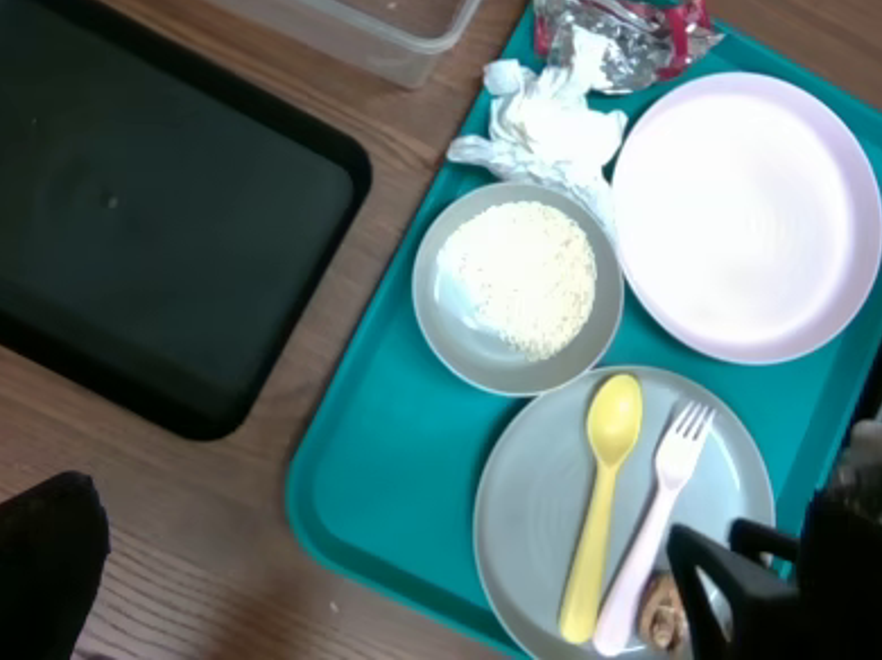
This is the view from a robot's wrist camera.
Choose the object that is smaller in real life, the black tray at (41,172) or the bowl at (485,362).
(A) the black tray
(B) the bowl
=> B
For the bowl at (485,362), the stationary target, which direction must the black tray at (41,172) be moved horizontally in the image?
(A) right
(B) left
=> A
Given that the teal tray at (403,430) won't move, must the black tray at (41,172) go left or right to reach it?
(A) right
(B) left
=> A
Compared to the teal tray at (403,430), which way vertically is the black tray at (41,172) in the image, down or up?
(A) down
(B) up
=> B
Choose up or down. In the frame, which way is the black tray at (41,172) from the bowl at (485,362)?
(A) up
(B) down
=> A
